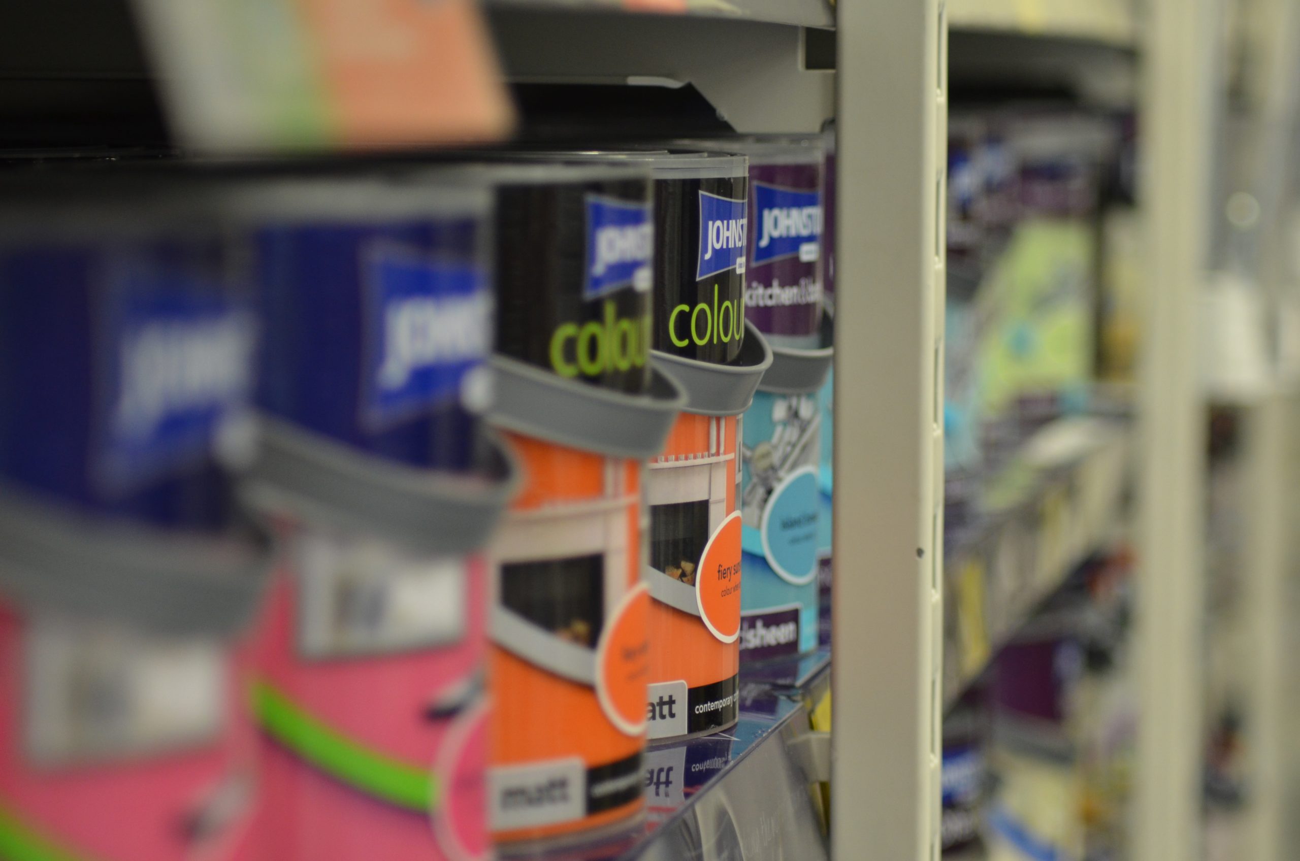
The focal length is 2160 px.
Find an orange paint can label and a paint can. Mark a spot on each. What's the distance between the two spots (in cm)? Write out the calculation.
Orange paint can label: at (570, 646), depth ~ 60.1 cm
Paint can: at (575, 496), depth ~ 59.6 cm
Difference in the image plane ~ 4.2 cm
Depth difference = 60.1 - 59.6 = 0.5 cm
Straight-line distance = sqrt(difference in the image plane**2 + depth difference**2) = sqrt(4.2**2 + 0.5**2) = 4.2 cm
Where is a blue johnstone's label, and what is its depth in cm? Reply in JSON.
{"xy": [781, 524], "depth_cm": 83.2}
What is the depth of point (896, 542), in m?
0.819
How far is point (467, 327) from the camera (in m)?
0.528
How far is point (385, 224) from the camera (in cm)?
51.0
